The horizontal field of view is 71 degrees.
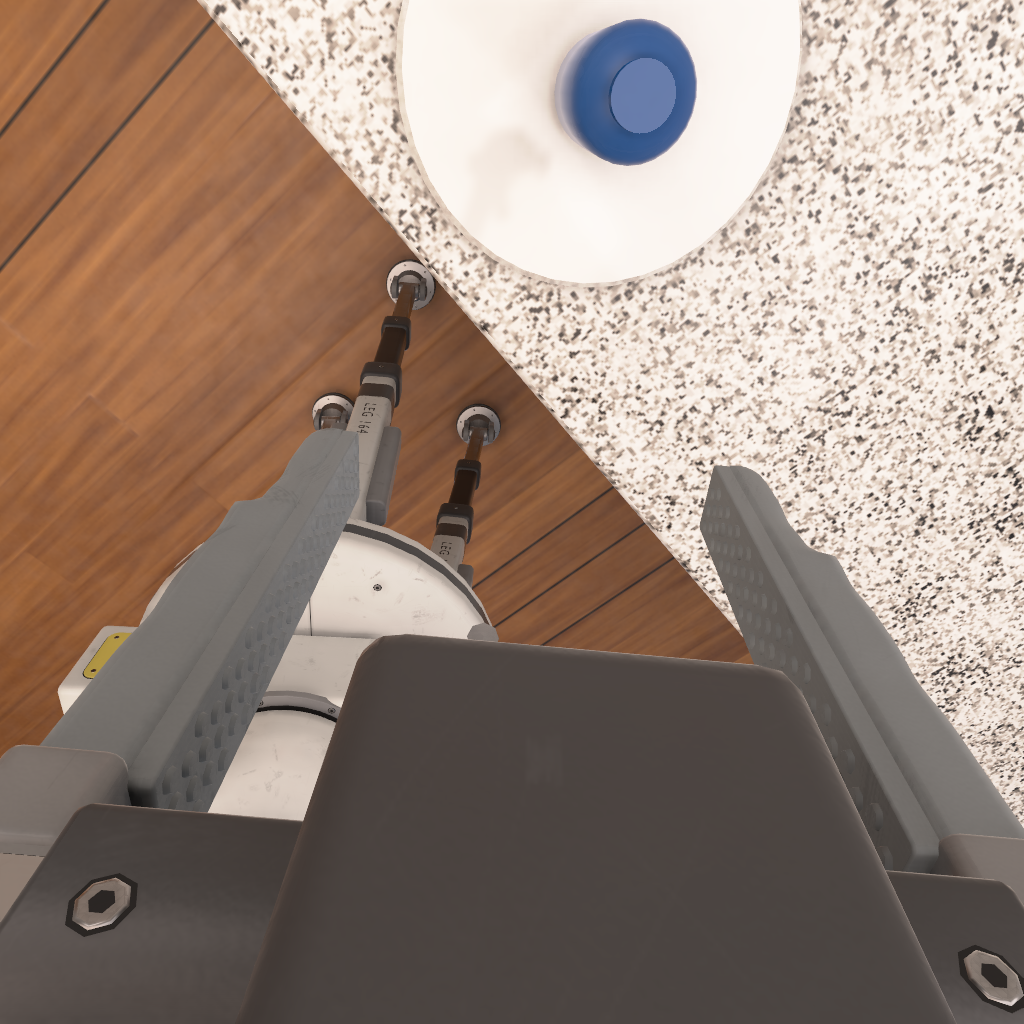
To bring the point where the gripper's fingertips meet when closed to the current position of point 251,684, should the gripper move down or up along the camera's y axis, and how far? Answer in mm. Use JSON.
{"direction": "down", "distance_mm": 32}

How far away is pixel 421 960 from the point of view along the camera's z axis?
3.1 centimetres

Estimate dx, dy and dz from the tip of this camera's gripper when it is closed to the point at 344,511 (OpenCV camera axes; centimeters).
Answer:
(-4.1, 0.7, -1.3)

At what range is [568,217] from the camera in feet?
1.68

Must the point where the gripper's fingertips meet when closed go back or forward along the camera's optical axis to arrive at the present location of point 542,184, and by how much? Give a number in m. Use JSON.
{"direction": "forward", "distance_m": 0.331}

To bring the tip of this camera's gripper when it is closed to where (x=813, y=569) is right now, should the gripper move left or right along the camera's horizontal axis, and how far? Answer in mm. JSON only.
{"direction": "right", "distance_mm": 48}

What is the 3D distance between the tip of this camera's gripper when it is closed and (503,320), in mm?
417

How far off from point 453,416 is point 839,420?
106.2 cm

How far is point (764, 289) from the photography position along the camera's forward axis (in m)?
0.56

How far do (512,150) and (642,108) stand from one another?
0.14 m

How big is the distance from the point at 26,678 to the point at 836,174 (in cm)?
215.2

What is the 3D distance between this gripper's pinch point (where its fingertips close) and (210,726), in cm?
9.5

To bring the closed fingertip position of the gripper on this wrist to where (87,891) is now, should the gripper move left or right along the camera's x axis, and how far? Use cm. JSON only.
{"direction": "left", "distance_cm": 3.7}

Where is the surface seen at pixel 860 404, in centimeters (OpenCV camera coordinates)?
(29.3, -9.1, 60.6)

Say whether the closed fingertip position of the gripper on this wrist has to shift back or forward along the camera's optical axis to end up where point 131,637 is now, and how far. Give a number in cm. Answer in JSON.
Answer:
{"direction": "back", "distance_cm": 7.3}

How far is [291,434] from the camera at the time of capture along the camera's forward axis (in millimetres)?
1590

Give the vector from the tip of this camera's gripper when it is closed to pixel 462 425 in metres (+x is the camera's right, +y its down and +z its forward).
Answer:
(-0.113, -0.181, 1.403)

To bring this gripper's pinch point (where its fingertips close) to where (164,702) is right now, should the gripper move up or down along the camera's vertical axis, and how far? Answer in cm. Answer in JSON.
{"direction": "down", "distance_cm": 3.0}

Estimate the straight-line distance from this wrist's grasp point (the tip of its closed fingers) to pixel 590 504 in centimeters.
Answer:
154.6

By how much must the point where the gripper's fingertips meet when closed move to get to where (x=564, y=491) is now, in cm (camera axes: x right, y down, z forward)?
(11.8, -4.1, 151.6)
